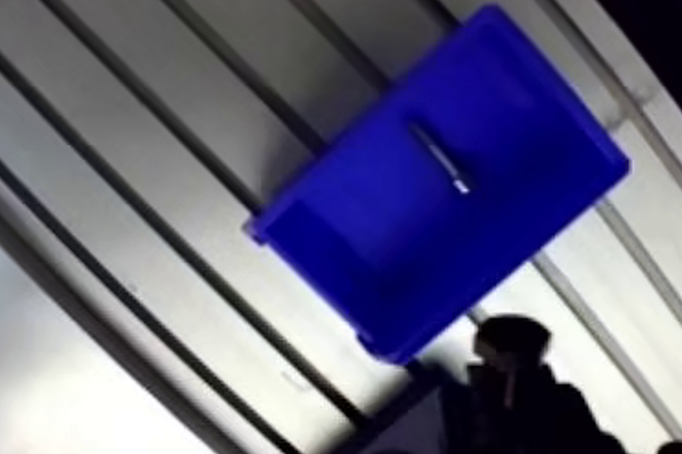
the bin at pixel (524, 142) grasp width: 10 centimeters
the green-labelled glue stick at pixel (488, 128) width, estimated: Can't see any green-labelled glue stick
